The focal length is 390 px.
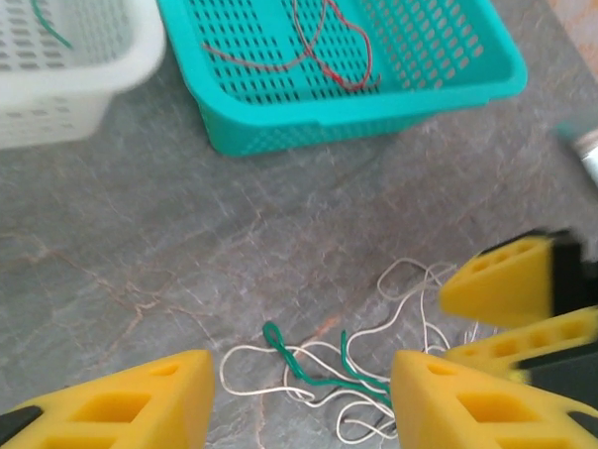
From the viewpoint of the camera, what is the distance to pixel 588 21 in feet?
2.04

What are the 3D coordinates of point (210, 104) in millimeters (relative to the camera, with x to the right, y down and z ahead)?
(-42, -57, 186)

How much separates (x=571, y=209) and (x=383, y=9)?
298 mm

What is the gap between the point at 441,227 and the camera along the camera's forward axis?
0.35m

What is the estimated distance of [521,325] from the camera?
0.699 feet

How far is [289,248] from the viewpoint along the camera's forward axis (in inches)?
11.47

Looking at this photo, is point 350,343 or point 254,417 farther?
point 350,343

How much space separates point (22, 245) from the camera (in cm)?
22.9

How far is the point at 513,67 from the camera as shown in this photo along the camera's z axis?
0.29 metres

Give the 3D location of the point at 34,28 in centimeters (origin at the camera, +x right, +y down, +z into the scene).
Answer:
(-18.8, -13.9, 27.3)

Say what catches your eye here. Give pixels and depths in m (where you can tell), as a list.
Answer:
- table [134, 233]: 0.255 m
- green cable [298, 366]
- teal basket [332, 126]
- reddish-brown cable [361, 81]

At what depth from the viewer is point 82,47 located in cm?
27.1

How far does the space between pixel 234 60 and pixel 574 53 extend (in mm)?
520

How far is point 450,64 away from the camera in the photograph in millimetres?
334

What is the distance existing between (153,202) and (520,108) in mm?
431

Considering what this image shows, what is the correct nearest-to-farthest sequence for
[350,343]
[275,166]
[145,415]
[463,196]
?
[145,415] < [350,343] < [275,166] < [463,196]

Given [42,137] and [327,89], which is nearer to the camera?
[42,137]

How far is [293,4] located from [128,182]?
0.24 metres
